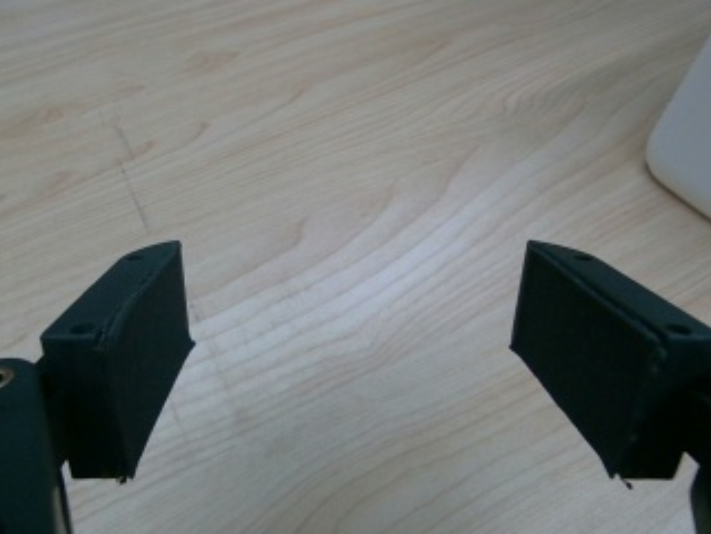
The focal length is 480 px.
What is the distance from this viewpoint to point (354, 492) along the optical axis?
16.6 centimetres

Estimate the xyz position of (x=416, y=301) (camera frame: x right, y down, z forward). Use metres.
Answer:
(0.026, 0.015, 0.212)

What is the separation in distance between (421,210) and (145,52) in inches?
8.99

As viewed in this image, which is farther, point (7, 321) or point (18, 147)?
point (18, 147)

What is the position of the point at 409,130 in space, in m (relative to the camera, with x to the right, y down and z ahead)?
(0.031, -0.078, 0.280)

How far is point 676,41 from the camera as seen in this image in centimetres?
34.5

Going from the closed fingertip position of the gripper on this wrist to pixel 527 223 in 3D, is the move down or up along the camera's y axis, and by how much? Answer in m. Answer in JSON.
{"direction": "up", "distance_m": 0.029}

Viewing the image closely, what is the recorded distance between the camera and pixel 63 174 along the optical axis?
0.817 feet

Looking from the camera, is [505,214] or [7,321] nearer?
[7,321]

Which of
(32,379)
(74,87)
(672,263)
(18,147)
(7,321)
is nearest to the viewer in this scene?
(32,379)

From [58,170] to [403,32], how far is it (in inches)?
9.63

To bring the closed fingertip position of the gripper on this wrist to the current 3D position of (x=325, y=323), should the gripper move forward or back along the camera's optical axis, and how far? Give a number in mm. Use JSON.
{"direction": "forward", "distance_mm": 90}

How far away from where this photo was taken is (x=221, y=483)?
0.540 ft

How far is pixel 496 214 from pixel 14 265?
232 mm

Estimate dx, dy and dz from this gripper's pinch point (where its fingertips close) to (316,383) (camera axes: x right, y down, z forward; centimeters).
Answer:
(-1.5, 3.8, 7.4)

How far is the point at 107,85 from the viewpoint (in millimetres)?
298

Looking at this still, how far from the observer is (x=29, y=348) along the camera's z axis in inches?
7.43

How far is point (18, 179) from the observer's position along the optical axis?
0.246 meters

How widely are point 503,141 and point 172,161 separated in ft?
0.604

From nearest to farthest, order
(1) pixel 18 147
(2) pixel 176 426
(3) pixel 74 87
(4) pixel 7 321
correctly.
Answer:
(2) pixel 176 426
(4) pixel 7 321
(1) pixel 18 147
(3) pixel 74 87

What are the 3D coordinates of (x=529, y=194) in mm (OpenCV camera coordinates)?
(88, -37, 253)

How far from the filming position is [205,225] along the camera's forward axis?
9.13 inches

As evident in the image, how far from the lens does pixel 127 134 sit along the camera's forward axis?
0.885ft

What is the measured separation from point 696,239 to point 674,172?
0.035m

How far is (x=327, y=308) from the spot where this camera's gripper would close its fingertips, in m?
0.096

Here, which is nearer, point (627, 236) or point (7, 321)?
point (7, 321)

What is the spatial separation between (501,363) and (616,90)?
21.1cm
